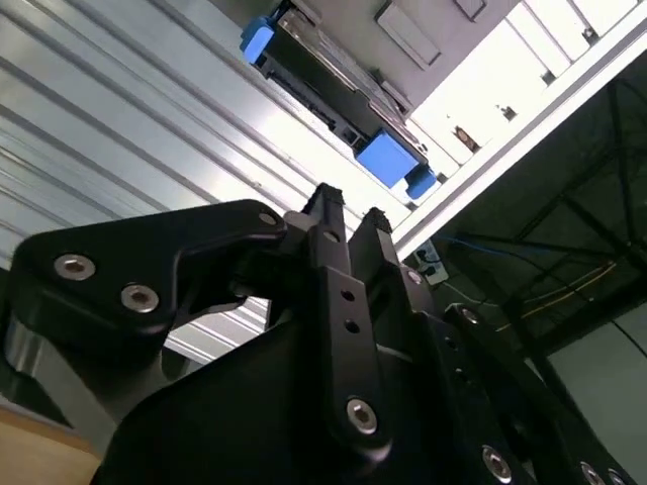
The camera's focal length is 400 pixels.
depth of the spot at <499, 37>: 12.5 inches
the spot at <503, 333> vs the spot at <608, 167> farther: The spot at <503, 333>
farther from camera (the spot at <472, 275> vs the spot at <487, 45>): The spot at <472, 275>
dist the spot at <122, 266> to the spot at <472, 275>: 58.5 inches
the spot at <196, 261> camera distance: 3.7 inches
